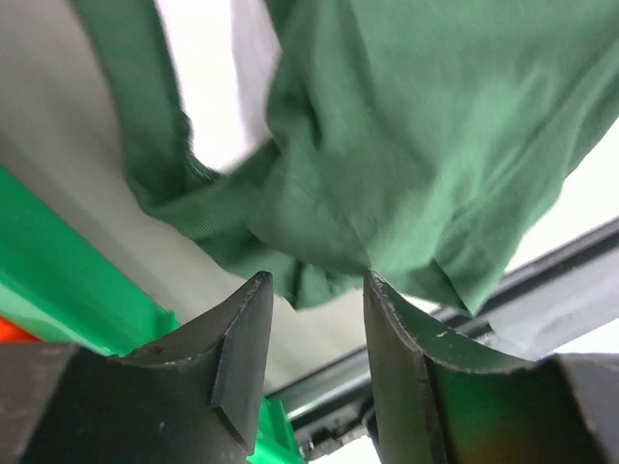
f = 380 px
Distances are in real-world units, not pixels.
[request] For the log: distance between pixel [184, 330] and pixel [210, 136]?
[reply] 7.8 centimeters
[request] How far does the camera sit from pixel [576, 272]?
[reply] 30.2 centimeters
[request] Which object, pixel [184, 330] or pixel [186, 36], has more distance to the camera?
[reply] Pixel [186, 36]
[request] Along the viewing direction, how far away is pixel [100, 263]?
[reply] 16.0 centimeters
